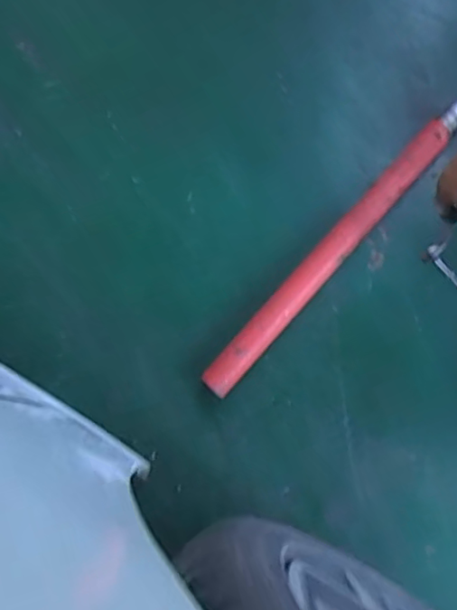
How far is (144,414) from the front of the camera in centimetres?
81.6

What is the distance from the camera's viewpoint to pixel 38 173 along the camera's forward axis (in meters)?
0.917

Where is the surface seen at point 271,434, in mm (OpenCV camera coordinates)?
(59, 177, 813)

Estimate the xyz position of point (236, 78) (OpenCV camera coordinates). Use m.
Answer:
(0.012, -0.349, 0.885)

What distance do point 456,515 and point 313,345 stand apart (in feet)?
0.939

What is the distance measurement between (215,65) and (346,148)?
26.0 centimetres

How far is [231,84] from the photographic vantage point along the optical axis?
0.885 m

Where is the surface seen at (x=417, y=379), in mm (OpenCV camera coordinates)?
(266, 104, 822)

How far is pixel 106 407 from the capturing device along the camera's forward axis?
823 millimetres

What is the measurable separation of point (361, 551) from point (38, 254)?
2.031ft

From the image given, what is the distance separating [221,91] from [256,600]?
0.730 m

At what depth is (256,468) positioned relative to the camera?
2.640ft

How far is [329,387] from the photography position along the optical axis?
2.681ft

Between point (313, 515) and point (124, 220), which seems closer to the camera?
point (313, 515)

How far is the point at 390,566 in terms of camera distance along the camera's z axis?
0.746 m

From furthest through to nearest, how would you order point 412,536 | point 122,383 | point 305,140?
point 305,140, point 122,383, point 412,536

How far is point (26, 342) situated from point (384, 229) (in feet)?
1.786

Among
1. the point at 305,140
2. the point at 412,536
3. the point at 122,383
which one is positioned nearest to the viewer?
the point at 412,536

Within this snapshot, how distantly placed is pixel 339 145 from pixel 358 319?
318 mm

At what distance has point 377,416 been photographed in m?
0.813

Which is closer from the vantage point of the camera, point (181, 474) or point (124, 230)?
point (181, 474)

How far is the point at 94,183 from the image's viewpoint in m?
0.911

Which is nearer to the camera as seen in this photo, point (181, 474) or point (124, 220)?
point (181, 474)
